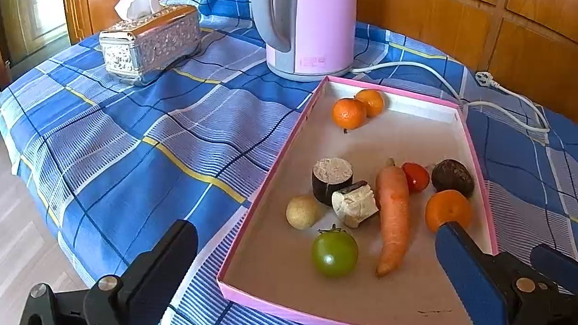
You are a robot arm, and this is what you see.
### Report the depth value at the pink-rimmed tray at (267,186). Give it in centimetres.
about 22.3 centimetres

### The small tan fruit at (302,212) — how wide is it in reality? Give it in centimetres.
about 2.7 centimetres

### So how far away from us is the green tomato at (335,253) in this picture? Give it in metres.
about 0.173 metres

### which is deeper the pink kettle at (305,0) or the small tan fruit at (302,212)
the pink kettle

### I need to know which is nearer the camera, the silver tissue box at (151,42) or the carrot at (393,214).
the carrot

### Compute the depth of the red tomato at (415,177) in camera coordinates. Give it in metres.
about 0.249 metres

